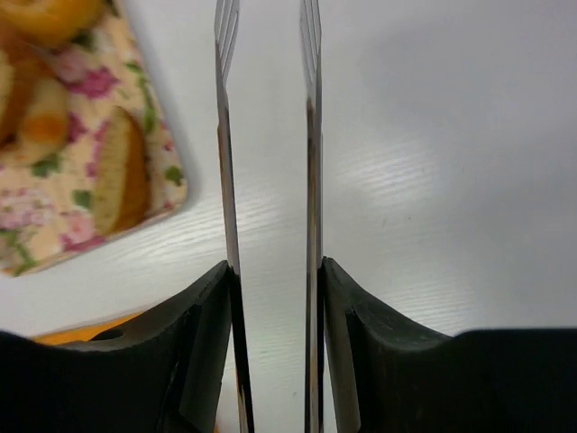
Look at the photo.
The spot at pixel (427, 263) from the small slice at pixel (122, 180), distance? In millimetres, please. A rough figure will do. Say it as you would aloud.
two hundred forty-nine millimetres
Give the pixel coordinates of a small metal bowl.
not in this picture
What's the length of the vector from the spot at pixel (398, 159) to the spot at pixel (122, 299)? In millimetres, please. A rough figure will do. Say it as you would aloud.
two hundred seventy-five millimetres
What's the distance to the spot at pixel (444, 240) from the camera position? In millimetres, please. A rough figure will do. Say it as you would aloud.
two hundred eighty millimetres
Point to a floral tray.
(158, 126)
